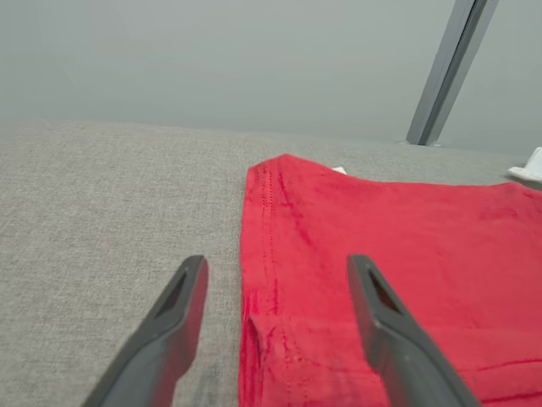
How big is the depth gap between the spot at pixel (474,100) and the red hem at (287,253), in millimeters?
435
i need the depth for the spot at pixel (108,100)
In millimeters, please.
587
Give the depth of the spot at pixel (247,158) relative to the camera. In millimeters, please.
289
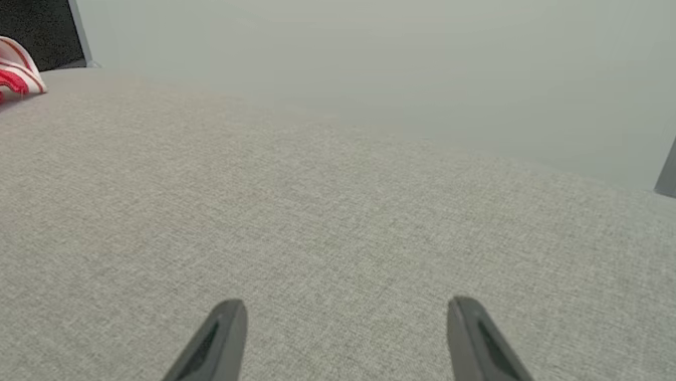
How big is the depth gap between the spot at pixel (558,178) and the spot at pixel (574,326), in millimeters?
132
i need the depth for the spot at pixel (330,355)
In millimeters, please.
164
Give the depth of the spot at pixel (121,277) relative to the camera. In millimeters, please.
203
